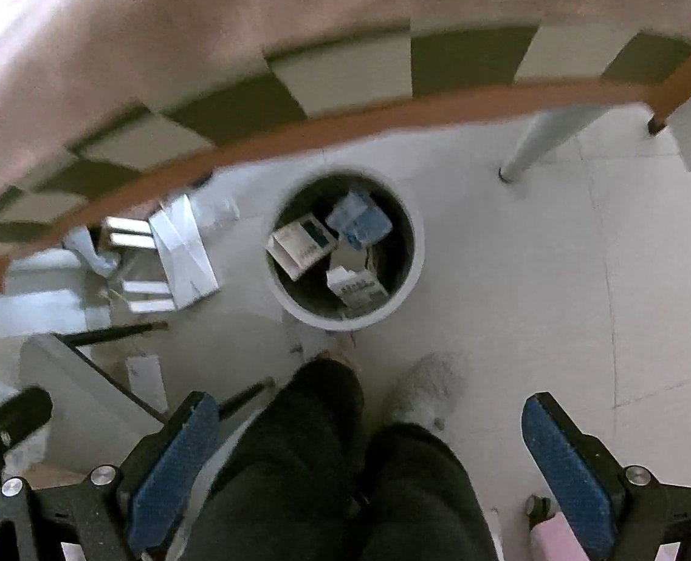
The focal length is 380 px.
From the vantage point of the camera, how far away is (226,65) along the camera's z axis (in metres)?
0.143

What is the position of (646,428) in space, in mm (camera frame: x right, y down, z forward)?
(748, 371, 663)

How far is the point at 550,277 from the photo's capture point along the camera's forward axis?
0.726 metres

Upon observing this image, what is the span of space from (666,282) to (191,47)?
0.992 metres

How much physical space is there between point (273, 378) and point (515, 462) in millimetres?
605

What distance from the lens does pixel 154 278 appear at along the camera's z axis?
0.902m

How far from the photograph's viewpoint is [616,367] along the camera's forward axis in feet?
2.258

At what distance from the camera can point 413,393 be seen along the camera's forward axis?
0.748 metres

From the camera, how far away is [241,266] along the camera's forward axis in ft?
2.862

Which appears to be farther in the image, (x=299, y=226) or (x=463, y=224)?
(x=463, y=224)

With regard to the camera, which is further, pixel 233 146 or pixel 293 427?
pixel 293 427

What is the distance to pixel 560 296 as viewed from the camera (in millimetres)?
721

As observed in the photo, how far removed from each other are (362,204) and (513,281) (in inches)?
15.25

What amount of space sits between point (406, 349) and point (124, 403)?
1.846 ft

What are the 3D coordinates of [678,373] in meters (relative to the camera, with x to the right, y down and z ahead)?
(0.830, 0.231, 0.646)

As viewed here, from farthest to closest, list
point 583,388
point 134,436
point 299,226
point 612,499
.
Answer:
point 583,388
point 299,226
point 134,436
point 612,499

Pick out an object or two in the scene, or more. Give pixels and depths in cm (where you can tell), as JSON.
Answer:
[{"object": "checkered hem", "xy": [348, 78]}, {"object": "table leg", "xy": [546, 135], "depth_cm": 48.0}, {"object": "blue wrapper", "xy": [363, 223], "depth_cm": 57.2}, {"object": "round white trash bin", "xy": [413, 266], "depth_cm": 54.5}]

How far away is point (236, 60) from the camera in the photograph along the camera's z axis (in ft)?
0.463
